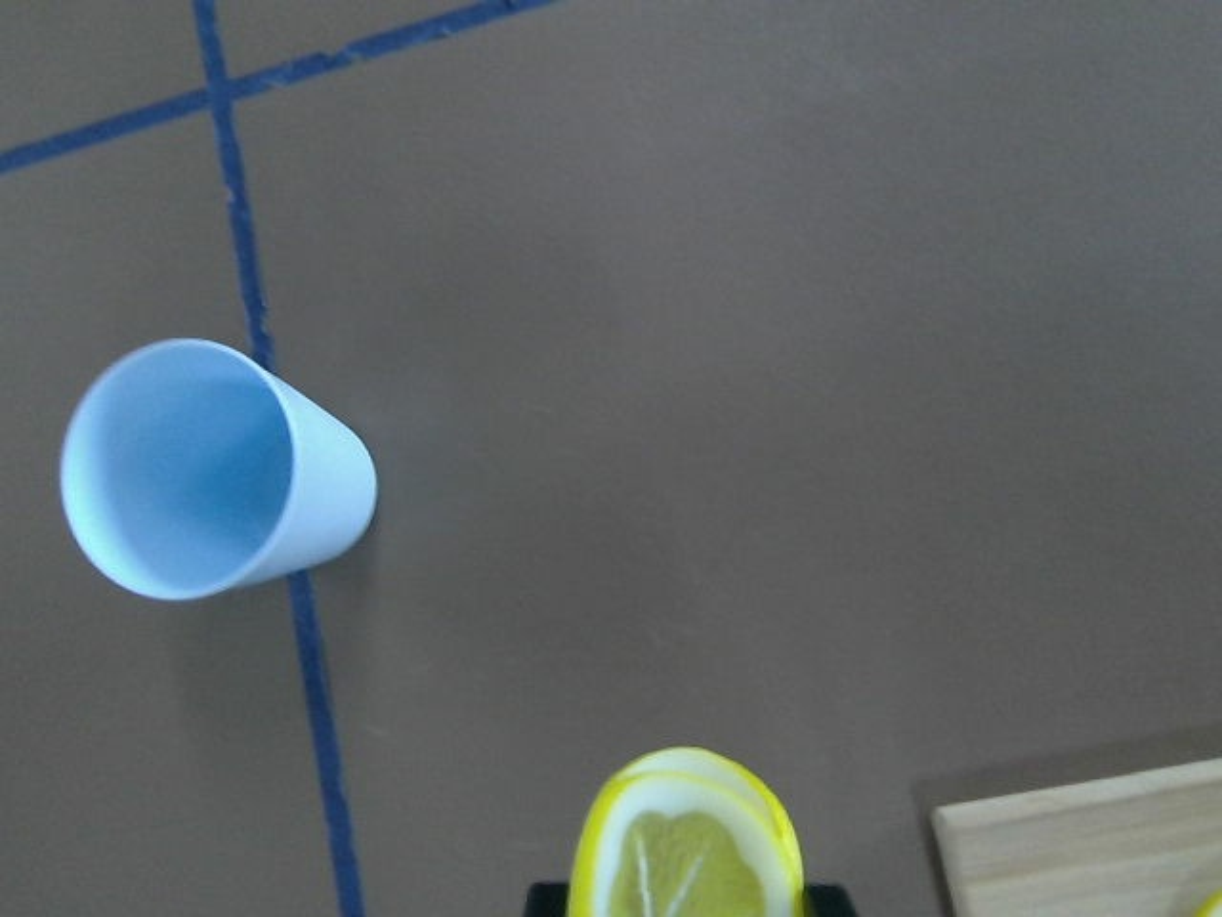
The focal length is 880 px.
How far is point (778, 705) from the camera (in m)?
0.31
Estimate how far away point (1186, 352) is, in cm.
30.5
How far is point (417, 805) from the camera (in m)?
0.33
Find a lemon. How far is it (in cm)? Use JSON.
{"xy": [684, 835], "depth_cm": 15.0}
